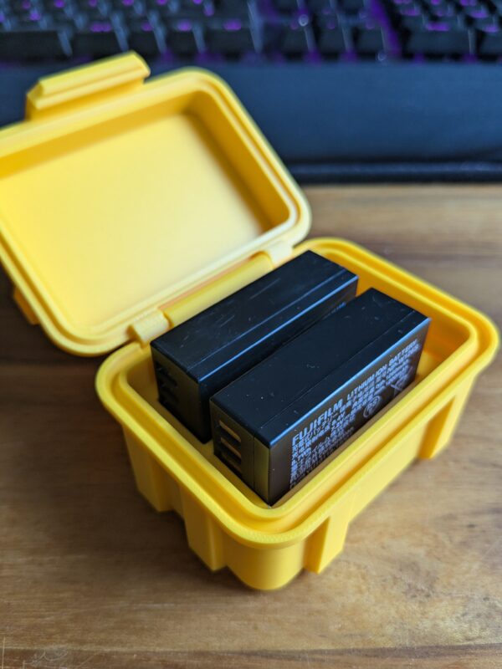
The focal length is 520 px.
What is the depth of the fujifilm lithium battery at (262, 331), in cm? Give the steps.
Edges: (166, 409), (320, 256)
True size ≈ 5.1 cm
Size in pixels = sqrt((320 - 166)^2 + (409 - 256)^2) = 217 px
Distance = focal length * true size / size in pixels = 520 * 5.1 / 217 = 12.2 cm
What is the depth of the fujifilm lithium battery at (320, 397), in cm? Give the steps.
Edges: (226, 466), (408, 306)
True size ≈ 5.2 cm
Size in pixels = sqrt((408 - 226)^2 + (466 - 306)^2) = 242 px
Distance = focal length * true size / size in pixels = 520 * 5.2 / 242 = 11.2 cm
